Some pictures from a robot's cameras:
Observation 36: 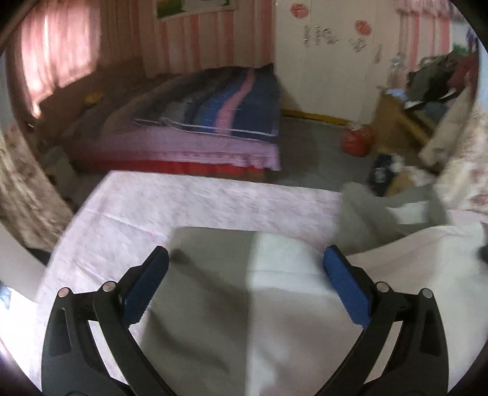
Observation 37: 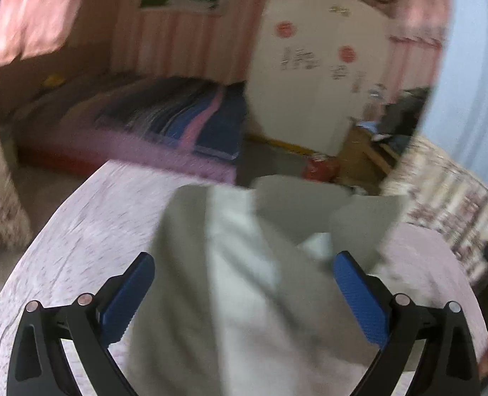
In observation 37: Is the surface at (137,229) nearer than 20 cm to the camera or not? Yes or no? No
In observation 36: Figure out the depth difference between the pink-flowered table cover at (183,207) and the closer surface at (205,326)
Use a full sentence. The difference in camera distance, the pink-flowered table cover at (183,207) minus the surface at (205,326), is 13 cm.
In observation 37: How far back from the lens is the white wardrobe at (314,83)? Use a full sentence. The white wardrobe at (314,83) has a depth from the camera of 217 cm.
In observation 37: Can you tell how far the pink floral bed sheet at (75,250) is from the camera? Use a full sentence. Relative to the camera, the pink floral bed sheet at (75,250) sits at a depth of 25 cm.
